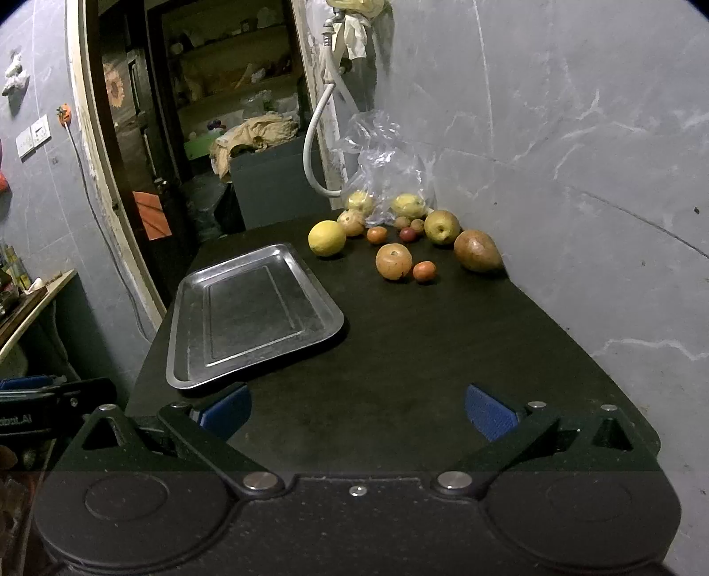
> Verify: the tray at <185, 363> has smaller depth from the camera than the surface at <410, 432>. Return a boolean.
False
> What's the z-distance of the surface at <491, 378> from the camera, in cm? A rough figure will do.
27 cm
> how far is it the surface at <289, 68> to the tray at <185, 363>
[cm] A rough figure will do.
211 cm
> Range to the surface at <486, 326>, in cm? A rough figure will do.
33 cm
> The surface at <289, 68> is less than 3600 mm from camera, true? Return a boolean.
True
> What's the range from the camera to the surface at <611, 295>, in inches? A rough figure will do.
9 in
